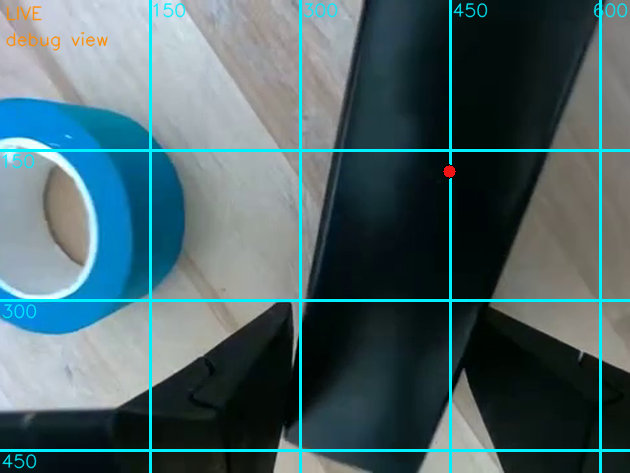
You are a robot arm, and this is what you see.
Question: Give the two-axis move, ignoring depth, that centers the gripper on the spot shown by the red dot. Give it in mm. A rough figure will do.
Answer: Before approaching the spot shown by the red dot, the arm must first move 9 millimeters to the right and 42 millimeters up.

